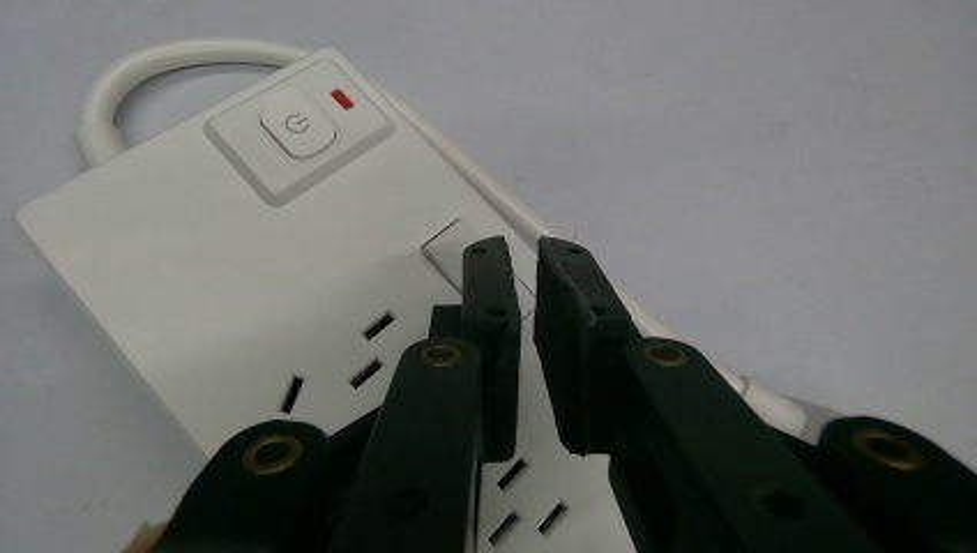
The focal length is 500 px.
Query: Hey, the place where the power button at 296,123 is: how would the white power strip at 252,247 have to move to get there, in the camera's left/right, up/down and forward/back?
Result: 0.6 cm to the right / 3.2 cm up / 1.0 cm forward
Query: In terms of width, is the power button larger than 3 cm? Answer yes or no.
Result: No
